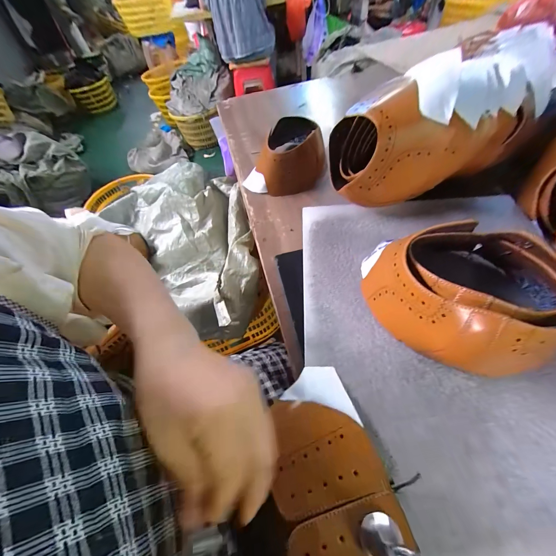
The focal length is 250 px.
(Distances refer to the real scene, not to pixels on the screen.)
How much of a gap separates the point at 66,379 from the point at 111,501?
0.072 metres

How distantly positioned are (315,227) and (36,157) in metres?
2.412

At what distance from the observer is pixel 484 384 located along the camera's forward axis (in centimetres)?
22.4

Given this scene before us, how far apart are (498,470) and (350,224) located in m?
0.285

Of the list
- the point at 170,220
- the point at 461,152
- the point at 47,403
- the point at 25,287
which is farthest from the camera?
the point at 170,220

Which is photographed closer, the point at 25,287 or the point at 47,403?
the point at 47,403

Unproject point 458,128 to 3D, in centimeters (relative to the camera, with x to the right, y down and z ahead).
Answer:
(19.9, -16.4, 27.5)

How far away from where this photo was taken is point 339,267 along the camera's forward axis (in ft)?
1.046

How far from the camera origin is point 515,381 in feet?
0.730

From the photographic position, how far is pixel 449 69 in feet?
0.854

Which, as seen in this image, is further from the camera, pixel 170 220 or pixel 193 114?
pixel 193 114

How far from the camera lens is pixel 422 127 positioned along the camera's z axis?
26.6 centimetres

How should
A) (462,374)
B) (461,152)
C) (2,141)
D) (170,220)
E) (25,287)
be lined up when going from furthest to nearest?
(2,141)
(170,220)
(461,152)
(462,374)
(25,287)

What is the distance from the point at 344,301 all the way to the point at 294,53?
91.18 inches

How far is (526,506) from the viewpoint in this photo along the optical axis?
0.177 m

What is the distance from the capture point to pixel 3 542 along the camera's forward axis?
9.6 cm

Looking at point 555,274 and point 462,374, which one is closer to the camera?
point 555,274

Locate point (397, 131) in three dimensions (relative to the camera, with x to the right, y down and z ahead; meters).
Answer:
(0.130, -0.159, 0.271)

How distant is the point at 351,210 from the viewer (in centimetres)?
37.4

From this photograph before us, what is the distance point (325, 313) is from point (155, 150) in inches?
101.74

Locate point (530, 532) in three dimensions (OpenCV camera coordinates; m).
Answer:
(0.171, 0.173, 0.169)

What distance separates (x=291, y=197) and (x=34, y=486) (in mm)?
459

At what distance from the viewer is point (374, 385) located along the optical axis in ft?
0.762
